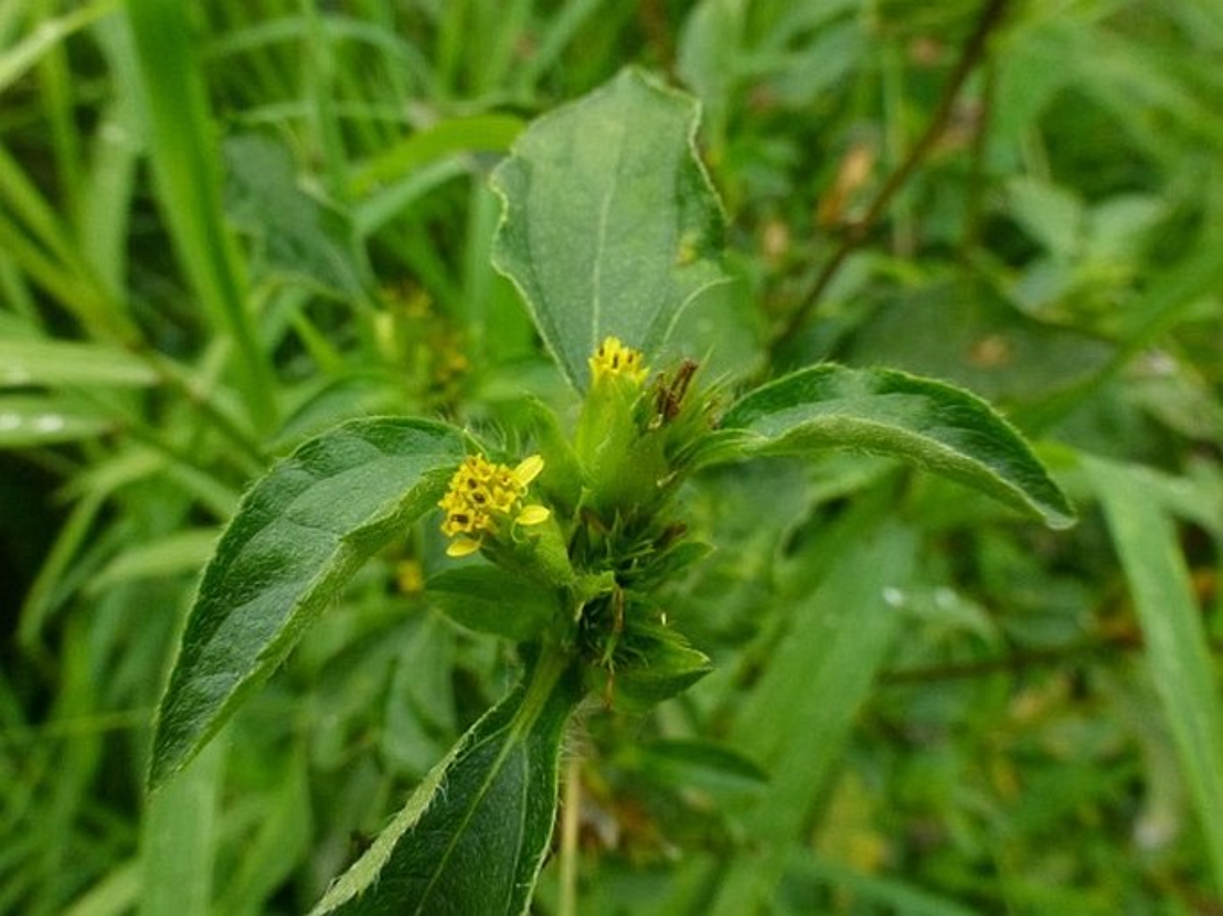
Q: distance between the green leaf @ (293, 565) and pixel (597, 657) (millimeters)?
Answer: Just about 30 mm.
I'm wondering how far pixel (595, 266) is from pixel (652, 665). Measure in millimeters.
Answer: Looks like 43 mm.
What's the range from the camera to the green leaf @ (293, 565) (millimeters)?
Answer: About 148 mm.
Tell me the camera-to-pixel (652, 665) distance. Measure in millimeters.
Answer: The camera is 163 mm from pixel (652, 665).
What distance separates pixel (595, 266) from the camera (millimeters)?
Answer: Its depth is about 187 mm.
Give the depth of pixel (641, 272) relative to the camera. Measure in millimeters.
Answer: 187 mm from the camera.
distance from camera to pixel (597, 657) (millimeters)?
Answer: Estimated at 166 mm.
